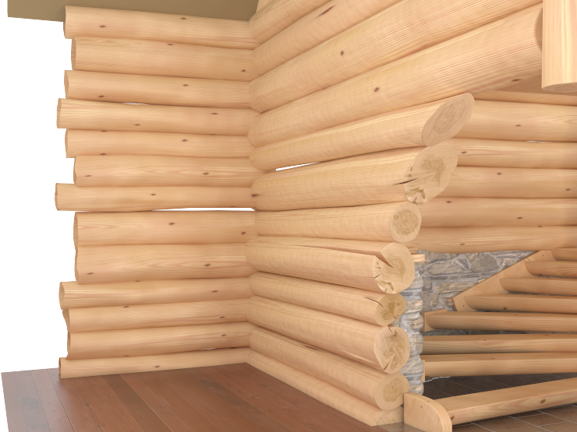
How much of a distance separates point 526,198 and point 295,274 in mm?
3024

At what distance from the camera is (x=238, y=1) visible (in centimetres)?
873

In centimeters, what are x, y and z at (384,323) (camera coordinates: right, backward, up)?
(84, -612, -95)

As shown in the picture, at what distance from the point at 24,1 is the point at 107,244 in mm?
2953

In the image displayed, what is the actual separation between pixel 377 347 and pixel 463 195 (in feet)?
8.94

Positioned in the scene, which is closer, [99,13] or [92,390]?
[92,390]

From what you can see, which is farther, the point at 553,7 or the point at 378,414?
the point at 378,414

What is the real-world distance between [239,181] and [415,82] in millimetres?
3718

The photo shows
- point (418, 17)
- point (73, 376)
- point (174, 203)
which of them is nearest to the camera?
point (418, 17)

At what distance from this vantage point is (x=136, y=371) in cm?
828

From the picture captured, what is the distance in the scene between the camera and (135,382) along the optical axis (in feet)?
25.4

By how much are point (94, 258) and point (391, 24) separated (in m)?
4.39

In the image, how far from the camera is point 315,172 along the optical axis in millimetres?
7304

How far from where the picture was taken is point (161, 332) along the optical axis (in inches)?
332

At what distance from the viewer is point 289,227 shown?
26.2ft

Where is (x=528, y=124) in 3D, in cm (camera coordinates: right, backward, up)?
(278, -827, 106)

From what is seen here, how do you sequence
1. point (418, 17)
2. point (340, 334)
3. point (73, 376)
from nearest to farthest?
point (418, 17) → point (340, 334) → point (73, 376)

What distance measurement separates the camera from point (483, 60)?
4.83m

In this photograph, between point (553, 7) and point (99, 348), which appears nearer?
point (553, 7)

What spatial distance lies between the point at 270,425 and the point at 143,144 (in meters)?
3.87

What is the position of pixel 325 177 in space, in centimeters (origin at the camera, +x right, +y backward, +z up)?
(37, -706, 39)

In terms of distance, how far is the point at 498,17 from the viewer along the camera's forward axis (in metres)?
4.91

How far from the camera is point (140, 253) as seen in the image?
830 cm
